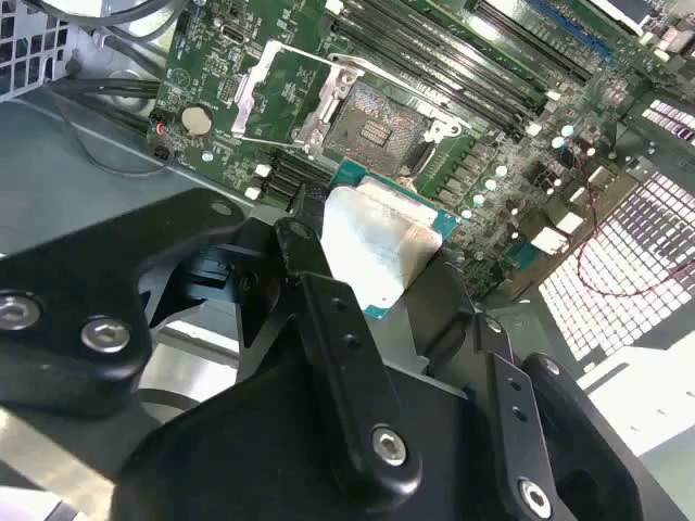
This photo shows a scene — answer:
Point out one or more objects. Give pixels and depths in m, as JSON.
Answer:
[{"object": "cpu", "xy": [380, 244], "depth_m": 0.145}]

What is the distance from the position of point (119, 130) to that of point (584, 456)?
34.0 cm

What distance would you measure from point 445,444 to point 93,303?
2.46 inches

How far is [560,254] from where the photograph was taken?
1.052 feet

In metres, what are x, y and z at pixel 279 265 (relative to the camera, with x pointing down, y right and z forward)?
(0.002, -0.015, 0.100)

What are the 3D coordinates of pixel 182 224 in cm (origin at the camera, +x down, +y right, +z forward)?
(-0.7, -3.4, 9.1)

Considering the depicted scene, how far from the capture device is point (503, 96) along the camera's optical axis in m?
0.28

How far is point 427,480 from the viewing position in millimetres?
68

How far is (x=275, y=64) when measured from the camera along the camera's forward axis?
27.7 centimetres

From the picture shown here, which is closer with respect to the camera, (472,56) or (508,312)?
(472,56)

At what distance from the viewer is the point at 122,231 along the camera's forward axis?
0.262 ft

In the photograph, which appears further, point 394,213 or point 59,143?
point 59,143

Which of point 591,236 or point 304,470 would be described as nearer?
point 304,470

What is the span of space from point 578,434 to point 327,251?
87mm

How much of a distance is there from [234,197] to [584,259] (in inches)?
10.09

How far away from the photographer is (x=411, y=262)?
0.15m

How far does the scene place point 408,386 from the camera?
0.09m

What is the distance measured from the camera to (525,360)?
11.3cm
